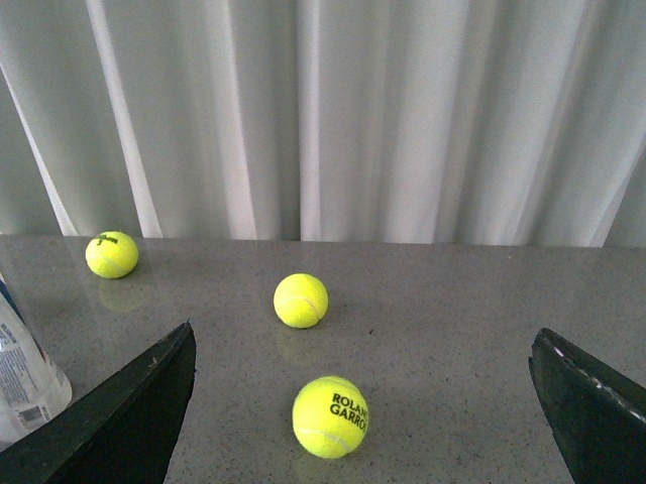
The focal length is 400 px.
- In the gripper's frame, where vertically is the yellow ball at pixel (330, 418) compared with the gripper's line of pointing?
- 8.5 inches down
- how much left or right till im lined up with the yellow ball at pixel (330, 418)
- 0.1 inches left
- Forward gap along the gripper's axis between gripper tips and the yellow ball at pixel (330, 418)?
- About 5.4 inches
